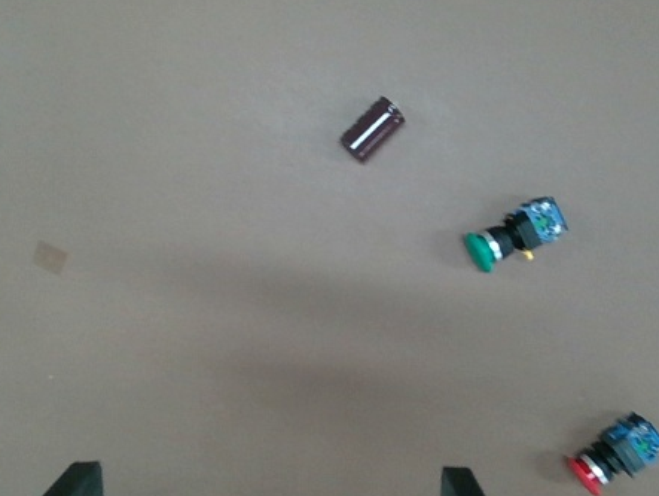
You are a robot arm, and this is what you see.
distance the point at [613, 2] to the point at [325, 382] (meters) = 0.41
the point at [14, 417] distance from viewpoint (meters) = 0.55
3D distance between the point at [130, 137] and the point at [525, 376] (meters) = 0.42
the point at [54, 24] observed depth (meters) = 0.51
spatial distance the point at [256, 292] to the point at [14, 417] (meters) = 0.27
